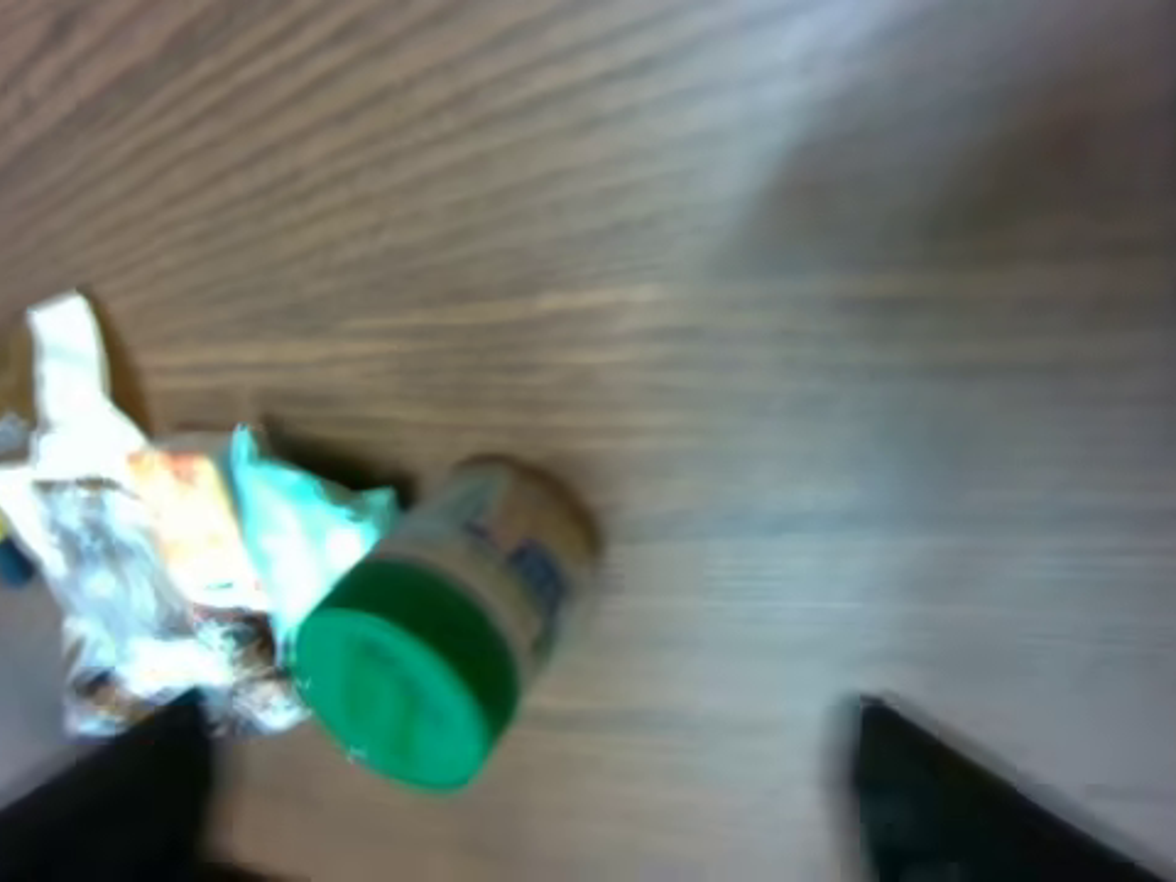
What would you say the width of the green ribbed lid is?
Roughly 0.060 metres.
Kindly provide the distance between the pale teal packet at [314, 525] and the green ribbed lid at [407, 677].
Roughly 0.091 metres.
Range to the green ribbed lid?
Roughly 0.211 metres.
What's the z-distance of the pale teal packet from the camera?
Roughly 0.283 metres.
